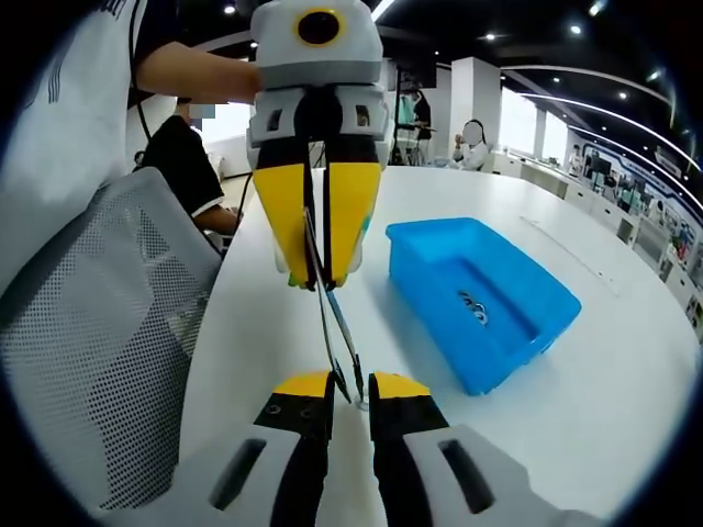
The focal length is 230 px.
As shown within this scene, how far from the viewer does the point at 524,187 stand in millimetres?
719

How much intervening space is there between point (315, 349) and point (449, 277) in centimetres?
15.8

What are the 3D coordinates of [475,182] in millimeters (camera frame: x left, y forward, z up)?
(-386, 628, 273)

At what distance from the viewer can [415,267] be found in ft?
0.592

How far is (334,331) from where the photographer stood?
182 millimetres

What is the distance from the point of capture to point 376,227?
33.4cm

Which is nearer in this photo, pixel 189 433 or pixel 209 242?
pixel 189 433

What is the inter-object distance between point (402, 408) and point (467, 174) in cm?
88.8

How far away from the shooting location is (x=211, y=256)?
0.255m

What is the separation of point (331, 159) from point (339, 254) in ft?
0.136

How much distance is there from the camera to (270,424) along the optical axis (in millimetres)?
61

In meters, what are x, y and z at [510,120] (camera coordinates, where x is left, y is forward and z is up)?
(-3.255, 3.244, 3.084)

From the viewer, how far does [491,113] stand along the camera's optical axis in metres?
2.885

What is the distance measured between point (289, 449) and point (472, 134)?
2515mm

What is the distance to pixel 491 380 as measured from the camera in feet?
0.360

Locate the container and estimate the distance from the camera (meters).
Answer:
[434,323], 0.167 meters

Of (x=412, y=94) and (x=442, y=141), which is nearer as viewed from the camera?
(x=412, y=94)

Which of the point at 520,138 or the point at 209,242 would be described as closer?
the point at 209,242
